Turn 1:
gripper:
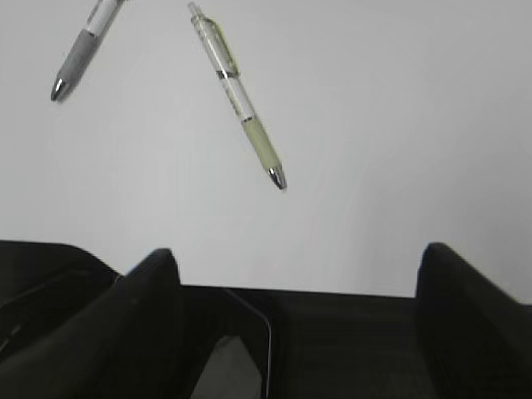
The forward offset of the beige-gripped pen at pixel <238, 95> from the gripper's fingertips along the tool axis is 24cm.
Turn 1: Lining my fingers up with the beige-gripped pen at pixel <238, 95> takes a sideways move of 4cm to the left.
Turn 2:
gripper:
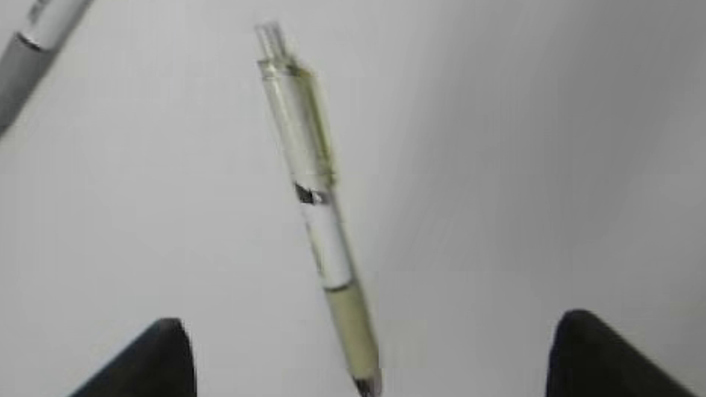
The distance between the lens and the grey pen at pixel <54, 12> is 23cm.
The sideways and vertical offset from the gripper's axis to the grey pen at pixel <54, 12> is 10cm to the left and 4cm up.
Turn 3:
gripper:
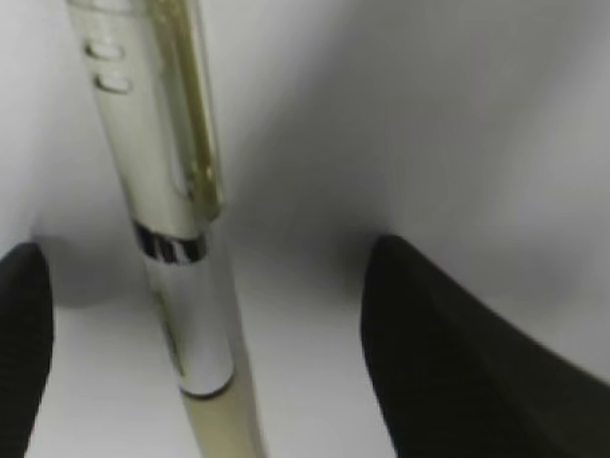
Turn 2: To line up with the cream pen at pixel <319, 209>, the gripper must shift left.
